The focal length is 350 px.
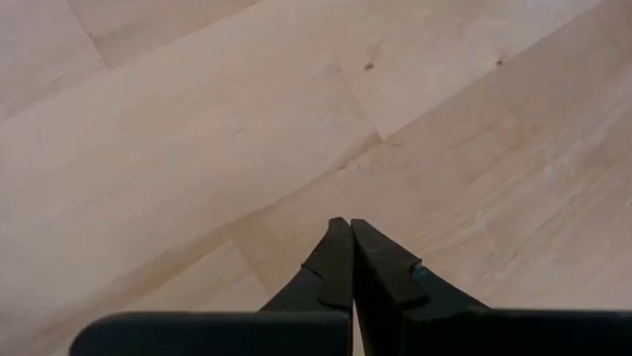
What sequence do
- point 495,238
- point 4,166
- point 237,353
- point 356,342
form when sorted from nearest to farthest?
point 237,353 < point 4,166 < point 356,342 < point 495,238

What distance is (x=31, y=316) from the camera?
144mm

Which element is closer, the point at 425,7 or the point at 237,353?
the point at 237,353

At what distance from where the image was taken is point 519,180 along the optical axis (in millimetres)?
215

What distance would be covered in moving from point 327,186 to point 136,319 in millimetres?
150

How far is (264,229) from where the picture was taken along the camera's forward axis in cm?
17.3

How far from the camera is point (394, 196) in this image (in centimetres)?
19.2

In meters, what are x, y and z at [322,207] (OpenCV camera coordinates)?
(0.003, 0.015, 0.181)

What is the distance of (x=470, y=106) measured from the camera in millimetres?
210

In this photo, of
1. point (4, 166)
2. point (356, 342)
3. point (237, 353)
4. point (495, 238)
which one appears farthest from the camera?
point (495, 238)

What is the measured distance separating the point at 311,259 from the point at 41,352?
0.142 meters

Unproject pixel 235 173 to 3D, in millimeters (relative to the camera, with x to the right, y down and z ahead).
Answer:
(-39, -2, 172)

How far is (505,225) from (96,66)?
23.3 centimetres

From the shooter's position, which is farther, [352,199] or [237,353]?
[352,199]

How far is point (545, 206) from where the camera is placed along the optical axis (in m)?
0.218

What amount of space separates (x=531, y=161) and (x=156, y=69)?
22.0 cm

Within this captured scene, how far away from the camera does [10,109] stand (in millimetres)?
149

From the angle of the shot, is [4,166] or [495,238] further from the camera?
[495,238]

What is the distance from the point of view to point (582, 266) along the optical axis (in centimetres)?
22.1

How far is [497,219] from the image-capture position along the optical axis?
0.208 m

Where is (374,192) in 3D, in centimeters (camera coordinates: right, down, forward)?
(3.1, 0.8, 18.9)

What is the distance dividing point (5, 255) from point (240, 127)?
11.2 centimetres

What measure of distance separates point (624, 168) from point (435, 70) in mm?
154
